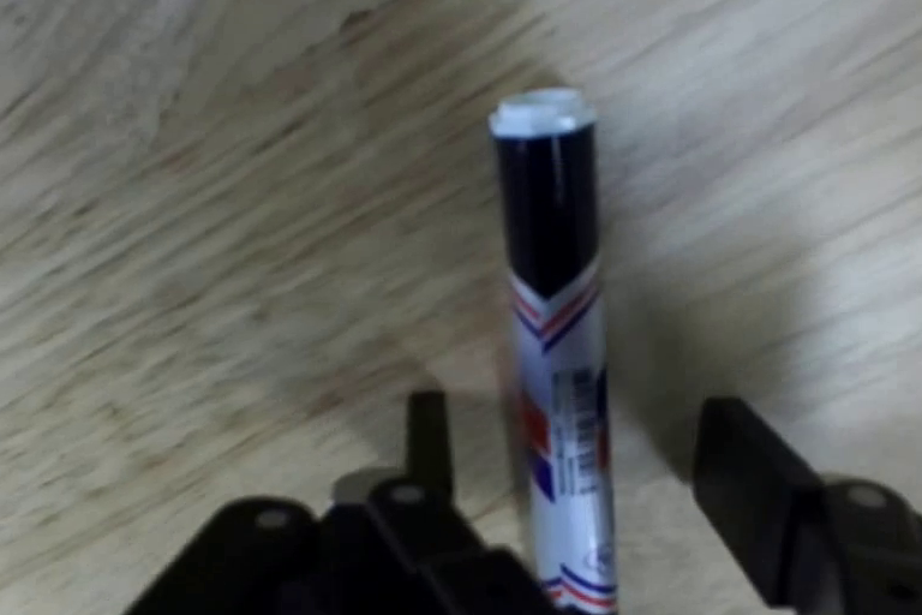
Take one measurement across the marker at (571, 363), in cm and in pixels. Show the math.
Actual size ≈ 1.5 cm
Edge pixels: (516, 368), (606, 360)
Size in pixels = √((606 - 516)² + (368 - 360)²) = 90 px
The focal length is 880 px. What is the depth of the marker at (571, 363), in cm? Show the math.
Depth = focal length · actual size / size in pixels = 880 · 1.5 / 90 = 14.7 cm
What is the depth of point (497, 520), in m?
0.179
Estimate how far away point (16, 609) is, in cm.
19.0
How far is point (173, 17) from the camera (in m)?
0.138
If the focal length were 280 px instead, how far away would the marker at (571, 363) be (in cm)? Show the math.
Depth = focal length · actual size / size in pixels = 280 · 1.5 / 90 = 4.7 cm
